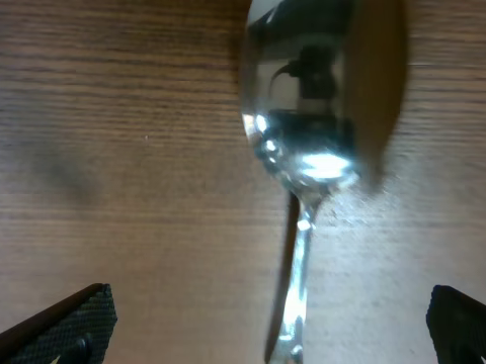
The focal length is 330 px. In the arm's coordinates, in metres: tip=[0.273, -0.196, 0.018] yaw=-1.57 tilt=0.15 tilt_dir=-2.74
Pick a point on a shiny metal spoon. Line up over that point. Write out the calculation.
Shiny metal spoon: pixel (323, 90)
Spot straight below the gripper: (262, 233)
Offset right in the image ≈ 0.016 m
Offset up in the image ≈ 0.054 m
Image right, in the arm's axes = (cos(yaw), sin(yaw)) = (cos(-1.57), sin(-1.57)) = (0.001, -1.000)
Image up, in the arm's axes = (-sin(yaw), cos(yaw)) = (1.000, 0.001)
Move = offset right · image right + offset up · image up = 0.016 · (0.001, -1.000) + 0.054 · (1.000, 0.001) = (0.054, -0.016) m
Goal = tip + move = (0.273, -0.196) + (0.054, -0.016) = (0.327, -0.212) m
Distance to move = √(0.054² + (-0.016)²) = 0.056 m
Lined up already (within 0.02 m)? 0.056 ≥ 0.02, so no
